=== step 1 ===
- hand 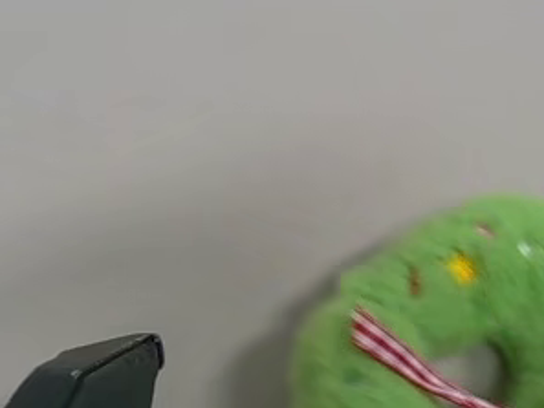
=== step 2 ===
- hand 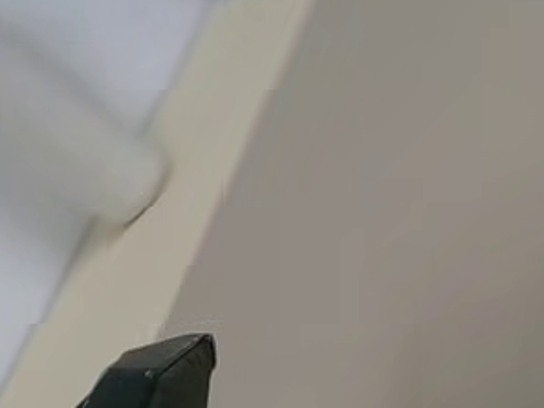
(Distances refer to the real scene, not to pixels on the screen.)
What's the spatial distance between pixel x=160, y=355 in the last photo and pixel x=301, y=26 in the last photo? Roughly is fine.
approx. 22 inches
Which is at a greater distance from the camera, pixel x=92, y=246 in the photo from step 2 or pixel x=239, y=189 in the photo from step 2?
pixel x=92, y=246 in the photo from step 2
